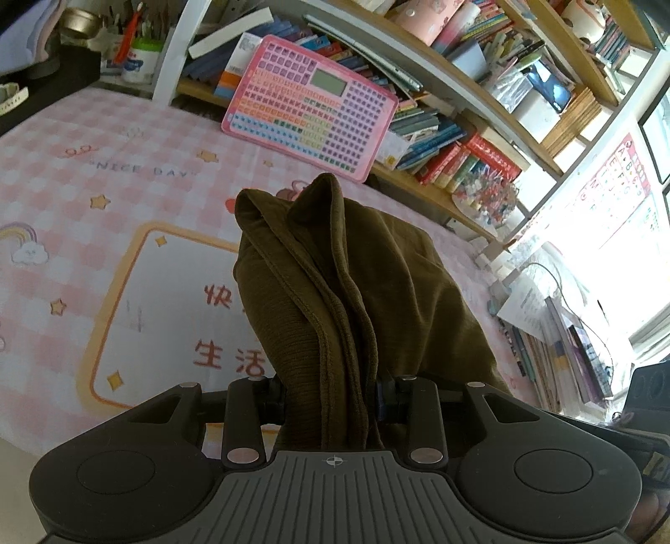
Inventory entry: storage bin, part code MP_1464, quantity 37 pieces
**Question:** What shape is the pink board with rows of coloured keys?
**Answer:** It is a rectangle with rounded corners.

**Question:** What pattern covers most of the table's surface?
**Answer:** It has a pink and white checked pattern.

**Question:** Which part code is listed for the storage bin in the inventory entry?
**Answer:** The part code listed is MP_1464.

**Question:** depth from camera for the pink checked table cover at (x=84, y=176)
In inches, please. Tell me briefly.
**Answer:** The pink checked table cover at (x=84, y=176) is at a depth of 10.7 inches.

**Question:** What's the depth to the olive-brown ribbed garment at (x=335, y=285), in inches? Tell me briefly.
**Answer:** The z-distance from the camera to the olive-brown ribbed garment at (x=335, y=285) is 5.1 inches.

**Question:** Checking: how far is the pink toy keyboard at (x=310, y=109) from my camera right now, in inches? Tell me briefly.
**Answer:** The pink toy keyboard at (x=310, y=109) lies at roughly 20.8 inches from the camera.

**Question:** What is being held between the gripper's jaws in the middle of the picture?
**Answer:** A brown piece of fabric

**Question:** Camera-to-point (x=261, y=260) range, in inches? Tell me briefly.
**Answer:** The distance between the lens and point (x=261, y=260) is 5.3 inches.

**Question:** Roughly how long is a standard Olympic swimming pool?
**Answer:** A standard Olympic swimming pool is 50 metres long.

